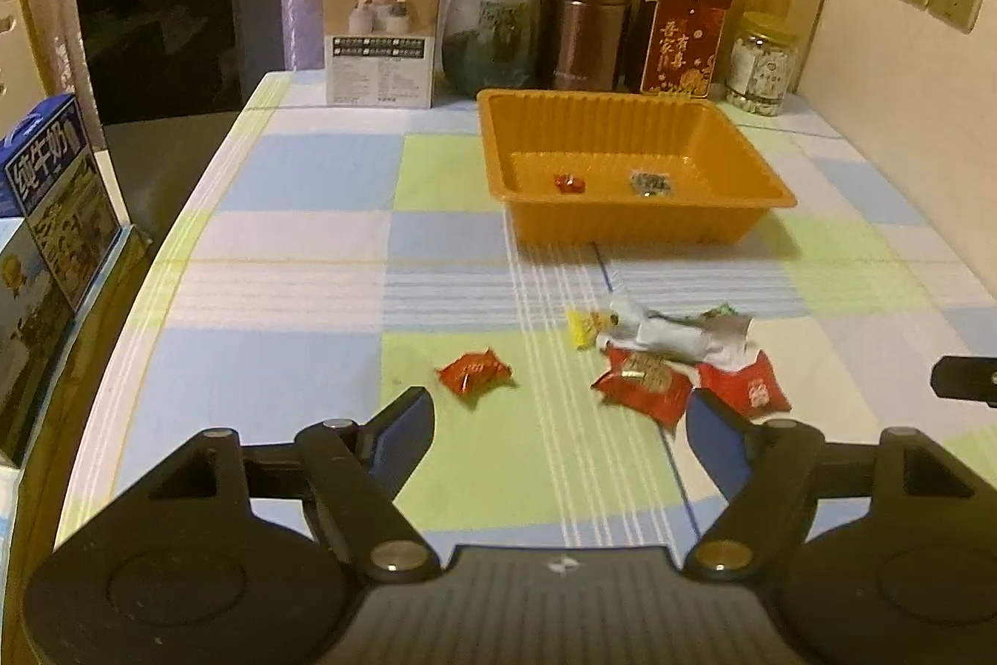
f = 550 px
Which way, right or left in the camera's view, would the red-gold packet at (x=642, y=375) move if kicked on the side turned away from the lone red candy at (x=474, y=373)? Answer: left
Of the right or left border of the picture, which does the silver wrapper sit nearer to? Answer: right
Suppose wrapping paper unrolled sideways across the frame reached the silver wrapper first and the lone red candy at (x=474, y=373) second. Which edge, right or left, did it start at? Answer: right
Tapping the red packet at (x=747, y=386) on its right edge sends it which way, toward the centre or away from the centre of the image? Answer: toward the centre
Would shoving the red box at (x=681, y=42) leftward bring it closer to the middle of the picture? Answer: yes
